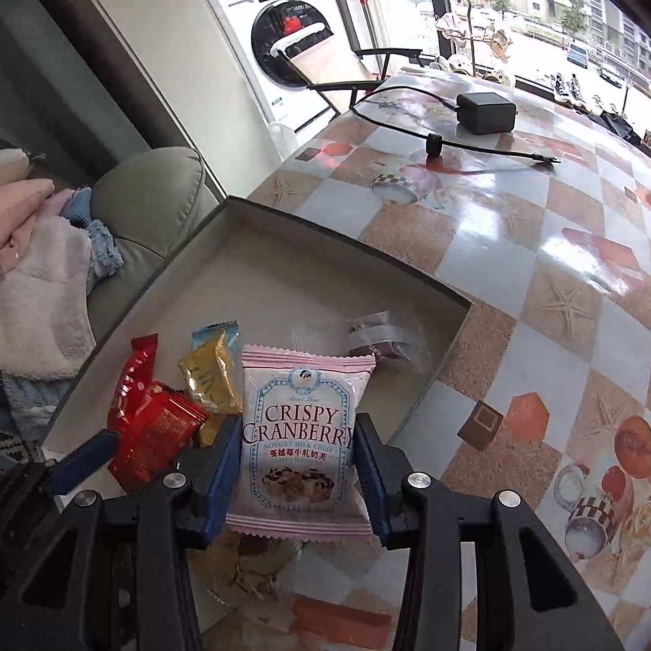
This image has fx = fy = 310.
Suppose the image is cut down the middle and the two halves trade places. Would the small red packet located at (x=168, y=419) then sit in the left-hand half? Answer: No.
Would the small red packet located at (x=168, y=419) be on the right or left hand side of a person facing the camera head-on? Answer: Right.
